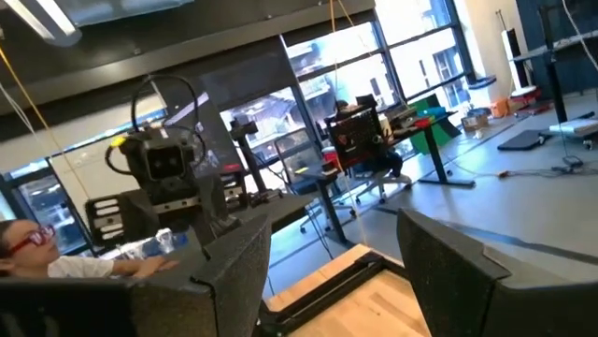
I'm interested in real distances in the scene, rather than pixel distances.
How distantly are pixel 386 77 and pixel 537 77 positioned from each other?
2189mm

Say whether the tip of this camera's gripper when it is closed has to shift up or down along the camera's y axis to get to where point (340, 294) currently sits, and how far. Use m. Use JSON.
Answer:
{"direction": "down", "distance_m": 0.299}

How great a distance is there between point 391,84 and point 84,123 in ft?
13.235

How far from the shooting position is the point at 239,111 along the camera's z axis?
3789 mm

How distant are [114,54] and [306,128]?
2.343 meters

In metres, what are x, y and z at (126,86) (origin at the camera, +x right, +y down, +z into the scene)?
(-1.975, -0.904, 3.307)

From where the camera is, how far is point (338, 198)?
3908 mm

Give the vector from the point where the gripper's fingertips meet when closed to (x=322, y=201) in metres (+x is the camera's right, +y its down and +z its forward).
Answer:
(0.174, 0.337, 3.175)

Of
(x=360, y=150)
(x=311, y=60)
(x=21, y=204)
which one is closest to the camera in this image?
(x=360, y=150)

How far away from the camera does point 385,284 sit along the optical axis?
2.444 feet

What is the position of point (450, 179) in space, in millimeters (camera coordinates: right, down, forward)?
(1738, 125, 3615)

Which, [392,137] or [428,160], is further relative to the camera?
[428,160]

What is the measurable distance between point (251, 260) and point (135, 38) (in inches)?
156.03

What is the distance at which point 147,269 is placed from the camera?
49.22 inches

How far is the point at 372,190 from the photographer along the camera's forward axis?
4083 millimetres

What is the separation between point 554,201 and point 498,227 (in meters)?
0.525

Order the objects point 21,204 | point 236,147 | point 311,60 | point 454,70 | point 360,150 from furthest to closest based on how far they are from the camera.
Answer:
point 454,70 > point 311,60 > point 21,204 > point 360,150 > point 236,147

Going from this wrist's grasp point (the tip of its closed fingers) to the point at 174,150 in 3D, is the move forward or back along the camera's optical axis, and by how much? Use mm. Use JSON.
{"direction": "forward", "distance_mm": 281}

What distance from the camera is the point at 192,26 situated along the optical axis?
3494 millimetres

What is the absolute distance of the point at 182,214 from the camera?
0.385 m

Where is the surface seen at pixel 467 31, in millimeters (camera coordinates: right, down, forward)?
(2629, -2231, 4876)

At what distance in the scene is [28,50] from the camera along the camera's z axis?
293.1 cm

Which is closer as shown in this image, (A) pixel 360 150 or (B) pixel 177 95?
(A) pixel 360 150

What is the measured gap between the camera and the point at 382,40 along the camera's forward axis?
178.78 inches

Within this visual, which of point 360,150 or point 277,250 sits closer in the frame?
point 360,150

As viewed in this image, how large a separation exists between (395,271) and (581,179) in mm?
2793

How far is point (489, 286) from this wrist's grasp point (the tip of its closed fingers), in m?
0.057
